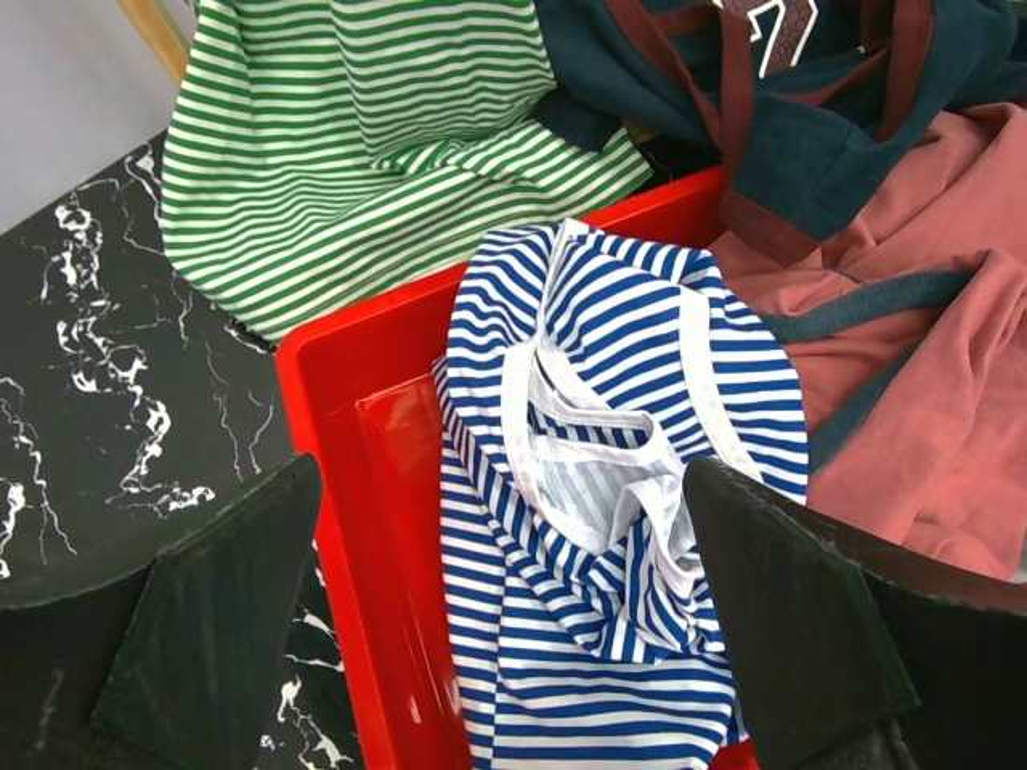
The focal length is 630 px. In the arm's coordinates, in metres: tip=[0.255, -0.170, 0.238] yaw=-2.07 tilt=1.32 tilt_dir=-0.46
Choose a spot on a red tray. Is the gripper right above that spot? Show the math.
Red tray: pixel (361, 408)
Going straight down, the gripper lands at: (556, 584)
Error right in the image ≈ -0.128 m
Error up in the image ≈ 0.119 m
Image right, in the arm's axes = (cos(yaw), sin(yaw)) = (cos(-2.07), sin(-2.07)) = (-0.479, -0.878)
Image up, in the arm's axes = (-sin(yaw), cos(yaw)) = (0.878, -0.479)
Move = error right × image right + error up × image up = -0.128 × (-0.479, -0.878) + 0.119 × (0.878, -0.479) = (0.166, 0.055) m
Target = tip + move = (0.255, -0.170) + (0.166, 0.055) = (0.421, -0.115) m
Distance to move = √(0.166² + 0.055²) = 0.175 m
Lined up (within 0.02 m)? 0.175 ≥ 0.02, so no
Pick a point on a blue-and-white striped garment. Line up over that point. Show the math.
Blue-and-white striped garment: pixel (604, 361)
Going straight down, the gripper lands at: (556, 584)
Error right in the image ≈ 0.027 m
Error up in the image ≈ 0.088 m
Image right, in the arm's axes = (cos(yaw), sin(yaw)) = (cos(-2.07), sin(-2.07)) = (-0.479, -0.878)
Image up, in the arm's axes = (-sin(yaw), cos(yaw)) = (0.878, -0.479)
Move = error right × image right + error up × image up = 0.027 × (-0.479, -0.878) + 0.088 × (0.878, -0.479) = (0.064, -0.066) m
Target = tip + move = (0.255, -0.170) + (0.064, -0.066) = (0.319, -0.236) m
Distance to move = √(0.064² + (-0.066)²) = 0.092 m
Lined up before the move (within 0.02 m)? 0.092 ≥ 0.02, so no
